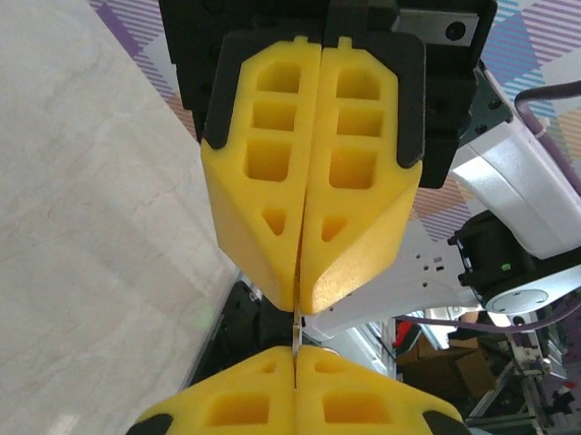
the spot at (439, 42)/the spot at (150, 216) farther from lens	the spot at (150, 216)
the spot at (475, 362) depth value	303.3 cm
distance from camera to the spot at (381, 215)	8.3 cm
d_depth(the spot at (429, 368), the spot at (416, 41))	299.7 cm
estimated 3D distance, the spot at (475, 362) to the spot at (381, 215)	345.1 cm
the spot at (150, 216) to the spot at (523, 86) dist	58.9 cm
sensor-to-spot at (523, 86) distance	60.9 cm
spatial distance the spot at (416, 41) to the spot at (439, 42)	3.4 cm
